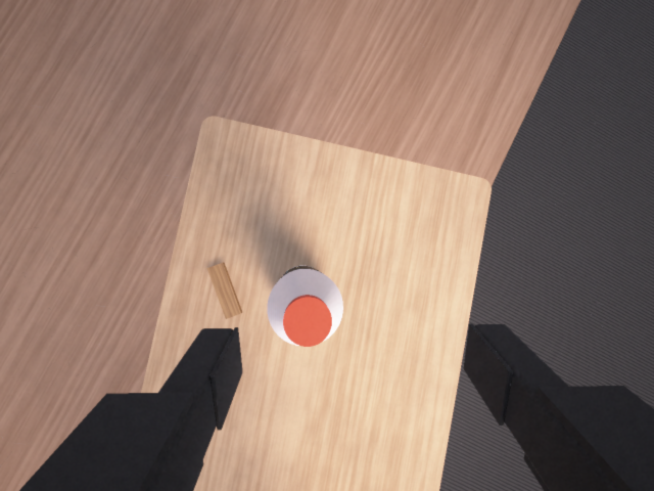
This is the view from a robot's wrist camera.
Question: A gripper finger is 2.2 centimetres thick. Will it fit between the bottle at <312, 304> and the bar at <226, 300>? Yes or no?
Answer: Yes

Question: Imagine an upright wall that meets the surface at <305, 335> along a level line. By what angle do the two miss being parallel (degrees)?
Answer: 90

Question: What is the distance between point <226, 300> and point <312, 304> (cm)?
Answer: 19.5

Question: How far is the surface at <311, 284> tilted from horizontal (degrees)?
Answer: 65

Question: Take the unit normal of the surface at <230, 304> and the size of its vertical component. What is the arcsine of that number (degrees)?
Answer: 89

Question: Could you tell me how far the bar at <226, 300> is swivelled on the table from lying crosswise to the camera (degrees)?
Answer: 70

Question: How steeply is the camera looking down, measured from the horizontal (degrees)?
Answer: 84

